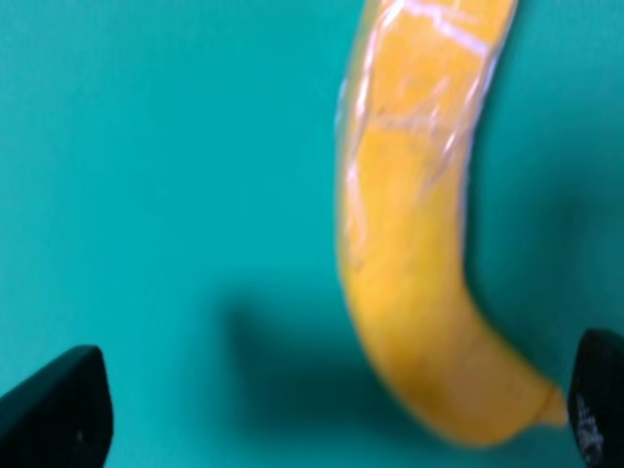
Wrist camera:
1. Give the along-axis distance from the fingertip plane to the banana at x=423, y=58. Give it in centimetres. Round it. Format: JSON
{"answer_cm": 5}
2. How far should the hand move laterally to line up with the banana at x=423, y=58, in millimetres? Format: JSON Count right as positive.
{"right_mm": 23}
